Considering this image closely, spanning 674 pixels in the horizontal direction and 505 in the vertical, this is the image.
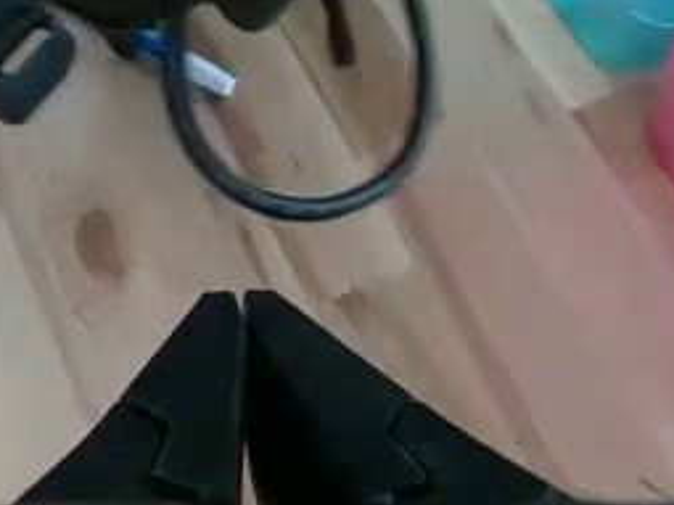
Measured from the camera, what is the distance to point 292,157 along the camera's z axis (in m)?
0.354

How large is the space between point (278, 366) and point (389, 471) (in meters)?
0.021

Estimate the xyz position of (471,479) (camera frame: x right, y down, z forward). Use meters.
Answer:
(0.009, 0.016, 0.066)

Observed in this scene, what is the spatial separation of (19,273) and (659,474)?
0.242 m

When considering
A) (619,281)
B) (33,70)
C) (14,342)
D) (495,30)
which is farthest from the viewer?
(495,30)

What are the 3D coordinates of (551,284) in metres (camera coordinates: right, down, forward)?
(0.078, 0.011, 0.346)

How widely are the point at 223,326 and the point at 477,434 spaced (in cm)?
24.6

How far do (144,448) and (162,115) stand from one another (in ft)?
1.002

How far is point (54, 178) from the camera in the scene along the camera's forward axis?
34.2cm

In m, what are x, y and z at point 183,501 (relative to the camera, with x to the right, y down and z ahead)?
(-0.011, 0.017, 0.059)

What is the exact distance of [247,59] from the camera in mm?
369

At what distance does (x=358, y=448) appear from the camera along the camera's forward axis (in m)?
0.069

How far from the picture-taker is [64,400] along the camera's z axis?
0.312 m

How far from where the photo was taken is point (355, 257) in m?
0.342

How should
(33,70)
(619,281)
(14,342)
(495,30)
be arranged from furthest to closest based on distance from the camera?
(495,30) > (619,281) > (14,342) > (33,70)

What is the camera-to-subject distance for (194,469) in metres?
0.063

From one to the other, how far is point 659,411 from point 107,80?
248 millimetres

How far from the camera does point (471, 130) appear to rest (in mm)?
366

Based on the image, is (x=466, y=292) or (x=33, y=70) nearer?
(x=33, y=70)

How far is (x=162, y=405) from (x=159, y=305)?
261 millimetres

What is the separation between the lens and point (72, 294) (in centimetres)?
32.6

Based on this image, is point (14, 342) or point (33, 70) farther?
point (14, 342)
